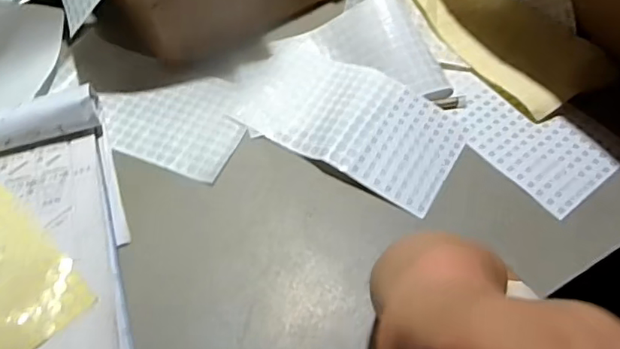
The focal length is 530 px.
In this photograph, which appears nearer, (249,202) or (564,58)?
(249,202)

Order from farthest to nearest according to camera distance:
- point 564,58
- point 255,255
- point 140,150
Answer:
point 564,58, point 140,150, point 255,255

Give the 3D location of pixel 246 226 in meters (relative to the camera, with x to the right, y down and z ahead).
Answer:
(-0.057, 0.047, 0.478)

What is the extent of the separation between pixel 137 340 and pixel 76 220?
0.123m

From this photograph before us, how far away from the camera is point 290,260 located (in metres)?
0.463

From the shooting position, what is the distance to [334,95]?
0.546 metres

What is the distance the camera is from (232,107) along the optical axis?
0.549 m

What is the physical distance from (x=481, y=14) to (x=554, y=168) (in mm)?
209

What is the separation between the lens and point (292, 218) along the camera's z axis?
0.482 meters

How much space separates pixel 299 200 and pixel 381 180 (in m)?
0.078

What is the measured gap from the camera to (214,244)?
467 millimetres

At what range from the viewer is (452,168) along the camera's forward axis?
0.509m

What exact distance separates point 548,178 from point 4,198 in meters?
0.496

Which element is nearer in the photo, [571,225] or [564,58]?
[571,225]

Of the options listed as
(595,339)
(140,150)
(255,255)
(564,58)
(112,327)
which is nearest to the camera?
(595,339)

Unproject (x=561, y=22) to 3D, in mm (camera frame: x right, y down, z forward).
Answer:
(282, -170, 596)

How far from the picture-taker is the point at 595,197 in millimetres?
494

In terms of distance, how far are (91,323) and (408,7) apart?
1.477 feet

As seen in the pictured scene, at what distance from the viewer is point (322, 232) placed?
475mm

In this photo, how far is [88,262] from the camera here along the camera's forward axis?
1.443 feet

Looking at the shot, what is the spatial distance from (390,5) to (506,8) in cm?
14.5

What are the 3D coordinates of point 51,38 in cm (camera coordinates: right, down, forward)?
(-27.5, -14.4, 55.5)

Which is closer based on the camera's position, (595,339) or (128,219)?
(595,339)
